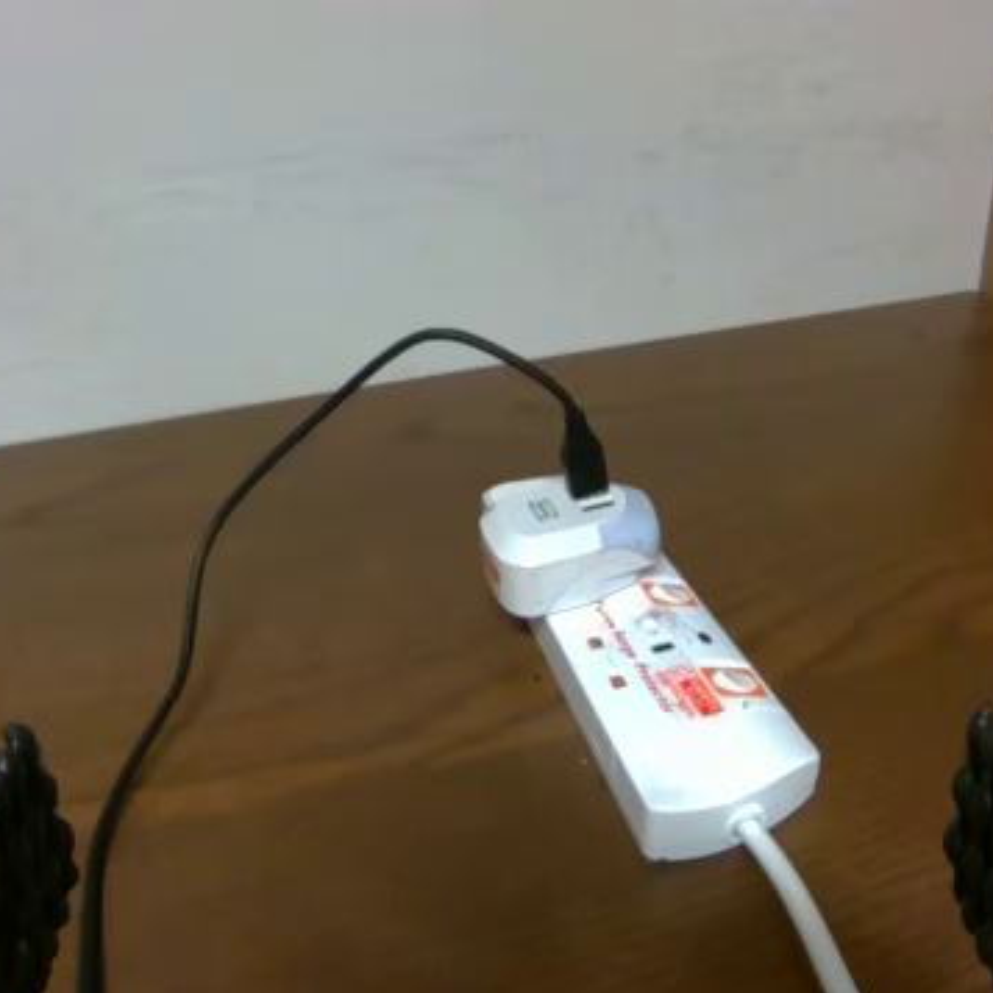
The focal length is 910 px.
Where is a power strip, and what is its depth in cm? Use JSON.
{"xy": [705, 752], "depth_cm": 28.5}
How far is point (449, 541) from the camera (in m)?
0.45
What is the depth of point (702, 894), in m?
0.27
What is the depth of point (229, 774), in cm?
32.6
